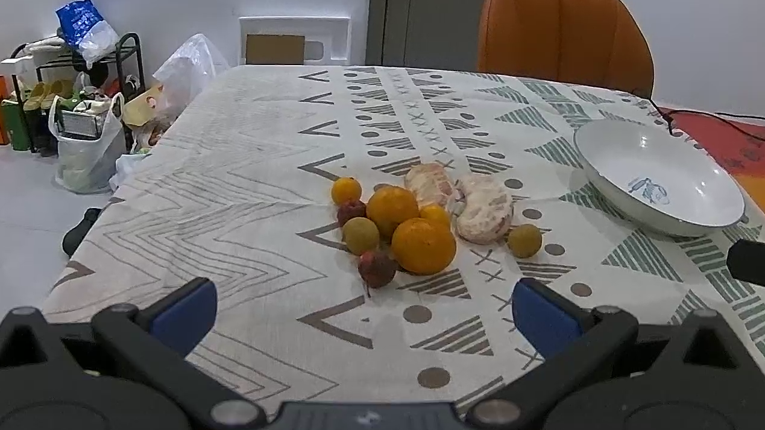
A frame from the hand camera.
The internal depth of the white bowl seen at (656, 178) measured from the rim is 1.3 inches.
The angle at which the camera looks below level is 37°.
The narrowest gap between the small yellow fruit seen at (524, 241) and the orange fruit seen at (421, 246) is 2.0 inches.
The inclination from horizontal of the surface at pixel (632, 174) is 4°.
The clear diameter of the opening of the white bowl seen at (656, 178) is 7.6 inches.
